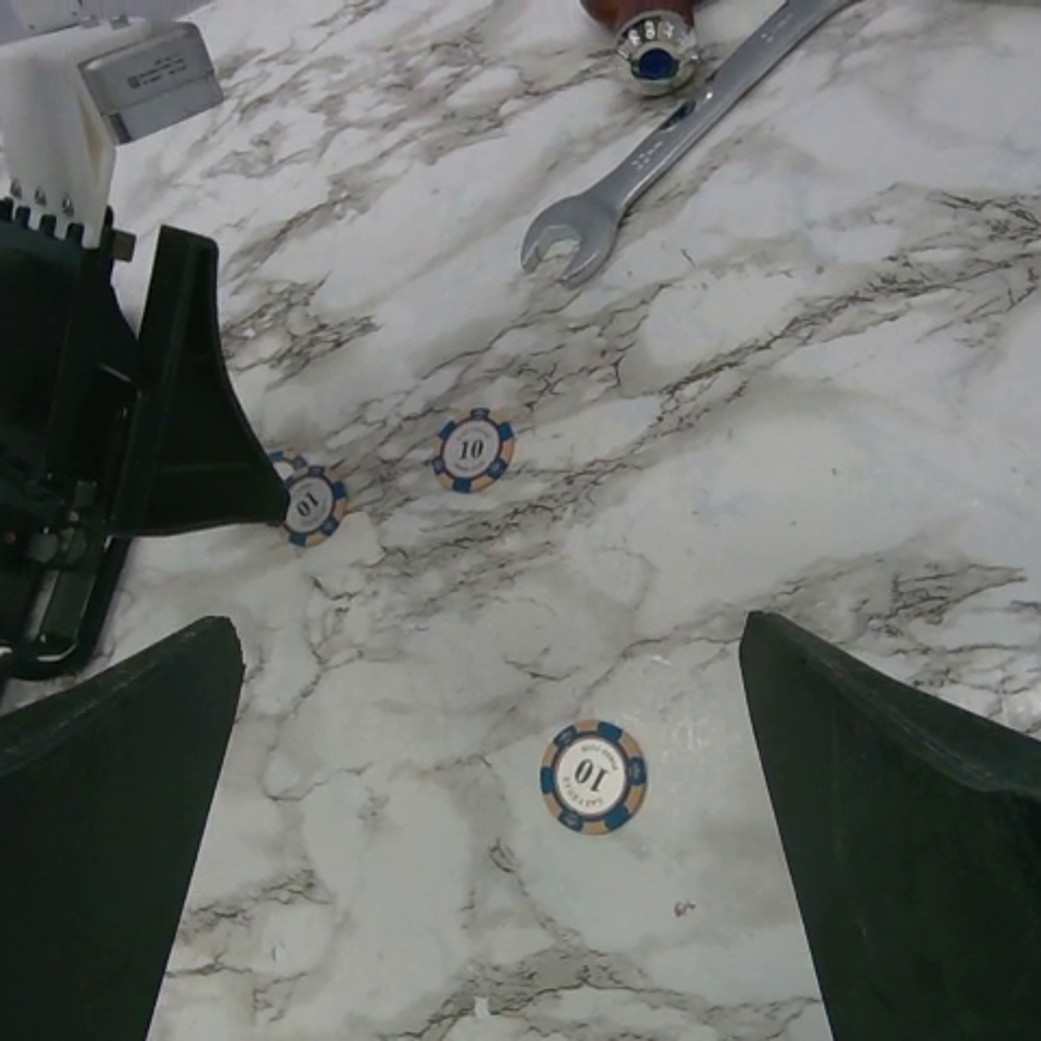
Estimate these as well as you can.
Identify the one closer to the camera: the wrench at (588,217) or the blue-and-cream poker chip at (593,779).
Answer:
blue-and-cream poker chip
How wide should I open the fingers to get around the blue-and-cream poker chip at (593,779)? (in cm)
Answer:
4
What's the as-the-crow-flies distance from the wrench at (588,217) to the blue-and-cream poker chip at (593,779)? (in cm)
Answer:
25
